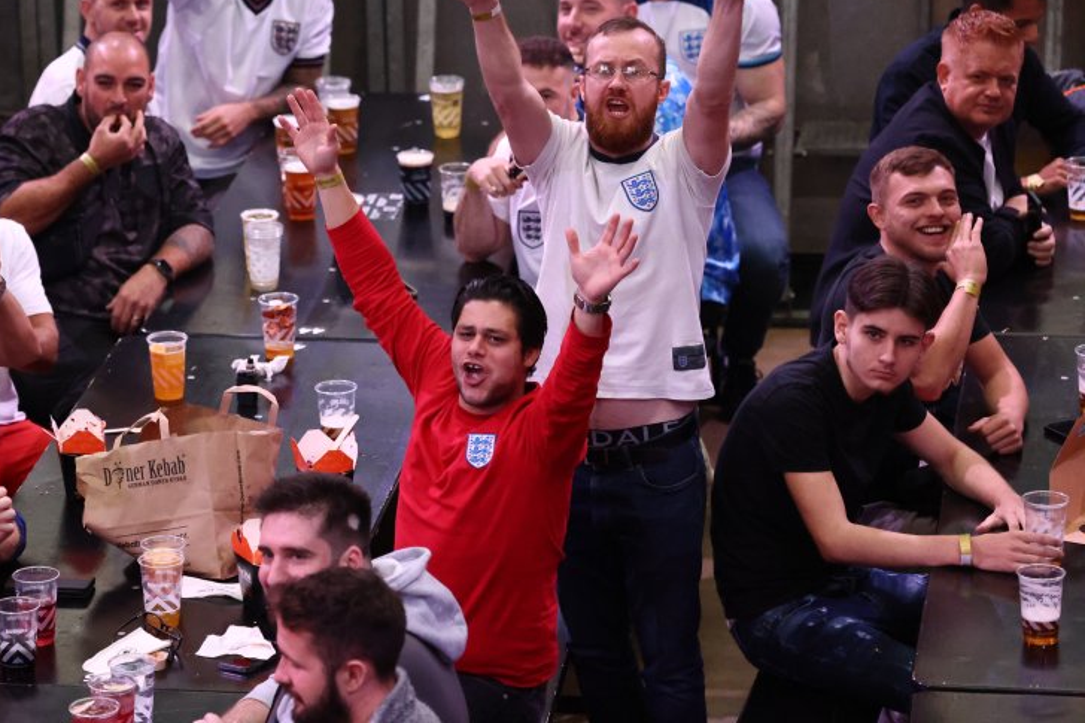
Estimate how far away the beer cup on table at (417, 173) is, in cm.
1496.9
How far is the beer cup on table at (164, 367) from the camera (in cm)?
1205.5
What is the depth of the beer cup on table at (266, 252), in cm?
1354.7
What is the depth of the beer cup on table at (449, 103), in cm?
1607.8
